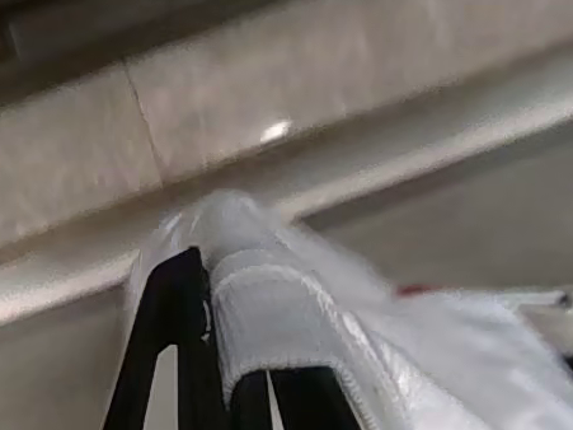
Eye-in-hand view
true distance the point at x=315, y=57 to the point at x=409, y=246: 30 centimetres.
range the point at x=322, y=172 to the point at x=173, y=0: 24 centimetres.
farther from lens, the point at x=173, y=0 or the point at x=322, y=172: The point at x=322, y=172.
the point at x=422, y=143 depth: 73 centimetres.
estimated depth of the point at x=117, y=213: 55 centimetres.
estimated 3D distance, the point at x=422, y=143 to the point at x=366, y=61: 19 centimetres.
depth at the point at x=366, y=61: 56 centimetres.
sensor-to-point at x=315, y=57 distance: 56 centimetres.
